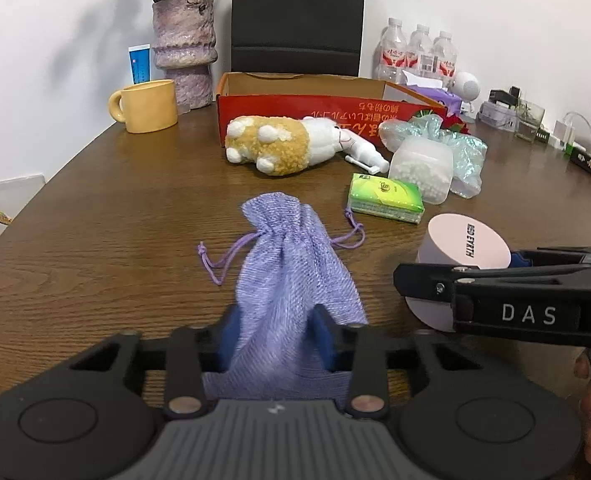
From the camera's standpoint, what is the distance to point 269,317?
149 millimetres

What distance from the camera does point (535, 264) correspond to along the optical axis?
0.513 feet

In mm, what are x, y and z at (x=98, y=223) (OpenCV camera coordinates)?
(-176, -15, 239)

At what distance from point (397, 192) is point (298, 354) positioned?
18.2 centimetres

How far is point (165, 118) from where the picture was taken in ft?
1.489

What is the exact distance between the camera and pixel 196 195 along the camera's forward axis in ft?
0.930

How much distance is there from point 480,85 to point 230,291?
2.984ft

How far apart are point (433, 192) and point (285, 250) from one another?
0.620 feet

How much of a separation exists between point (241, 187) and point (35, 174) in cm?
82.3

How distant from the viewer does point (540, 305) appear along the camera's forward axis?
8.1 centimetres

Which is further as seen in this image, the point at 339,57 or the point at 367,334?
the point at 339,57

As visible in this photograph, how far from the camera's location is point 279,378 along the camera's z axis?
130 millimetres

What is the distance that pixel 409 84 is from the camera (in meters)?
0.585

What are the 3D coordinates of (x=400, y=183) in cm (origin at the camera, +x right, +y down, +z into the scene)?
(10.0, -5.3, 28.3)

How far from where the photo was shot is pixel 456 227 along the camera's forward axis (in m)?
0.168

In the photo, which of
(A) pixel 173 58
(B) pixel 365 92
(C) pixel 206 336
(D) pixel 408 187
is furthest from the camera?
(B) pixel 365 92

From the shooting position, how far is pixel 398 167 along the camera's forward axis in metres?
0.293

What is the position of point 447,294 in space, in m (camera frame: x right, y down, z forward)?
(0.072, 0.026, 0.135)

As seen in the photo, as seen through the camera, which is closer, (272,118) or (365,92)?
(272,118)

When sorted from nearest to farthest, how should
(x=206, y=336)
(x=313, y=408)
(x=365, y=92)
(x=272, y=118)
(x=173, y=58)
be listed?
(x=313, y=408)
(x=206, y=336)
(x=272, y=118)
(x=173, y=58)
(x=365, y=92)

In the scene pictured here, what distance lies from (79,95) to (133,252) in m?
0.675

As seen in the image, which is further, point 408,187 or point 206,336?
point 408,187

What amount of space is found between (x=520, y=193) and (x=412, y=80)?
374 millimetres
